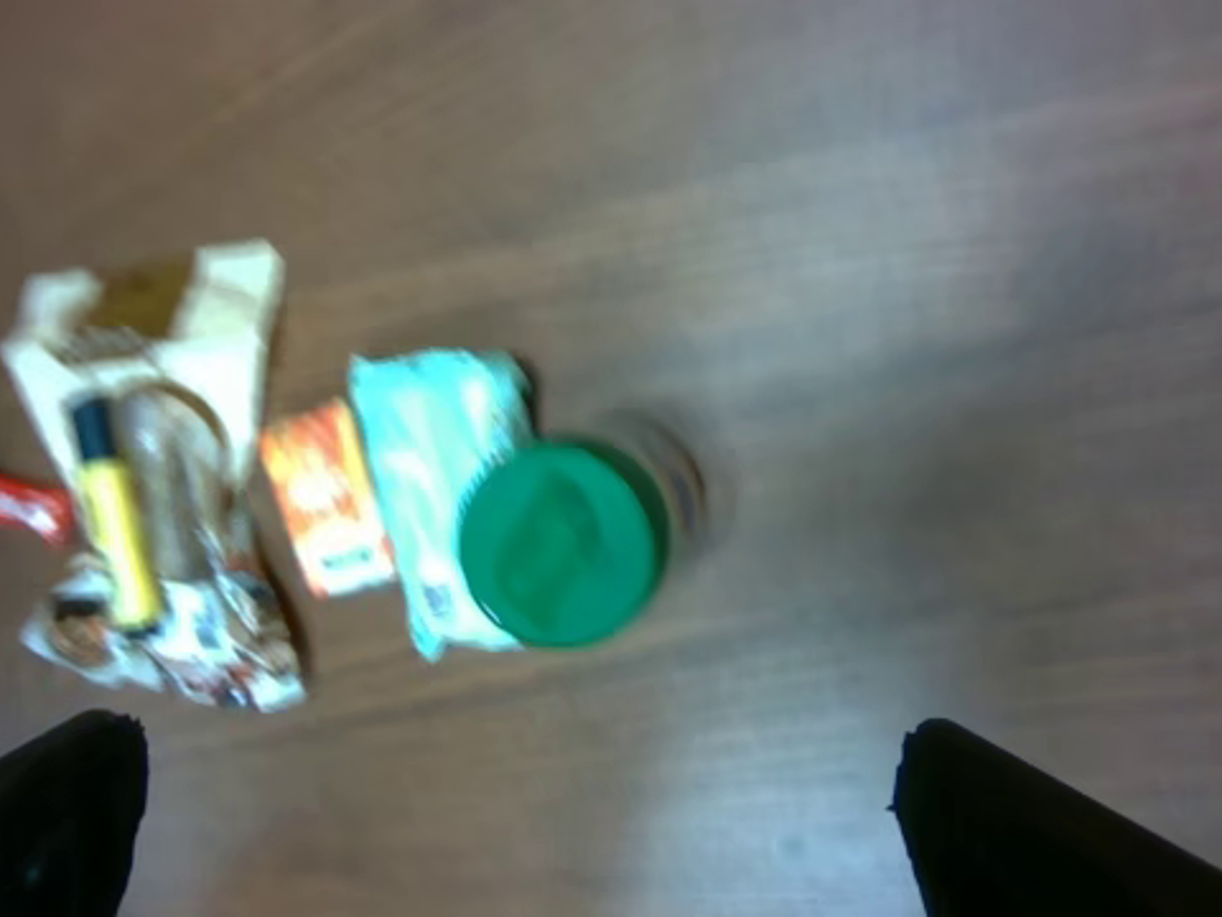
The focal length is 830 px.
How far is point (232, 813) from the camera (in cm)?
43.2
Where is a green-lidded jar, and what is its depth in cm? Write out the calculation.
Location: (579, 523)
Opposite edges: (512, 457), (650, 596)
Size in the image = √((650 - 512)² + (596 - 457)²) = 196 px
Actual size ≈ 5.9 cm
Distance = focal length × actual size / size in the image = 830 × 5.9 / 196 = 25.0 cm
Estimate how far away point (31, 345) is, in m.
0.406
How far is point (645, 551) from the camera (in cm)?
24.2
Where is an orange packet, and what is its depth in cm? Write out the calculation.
Location: (314, 459)
Opposite edges: (299, 415), (357, 589)
Size in the image = √((357 - 299)² + (589 - 415)²) = 183 px
Actual size ≈ 7.9 cm
Distance = focal length × actual size / size in the image = 830 × 7.9 / 183 = 35.8 cm
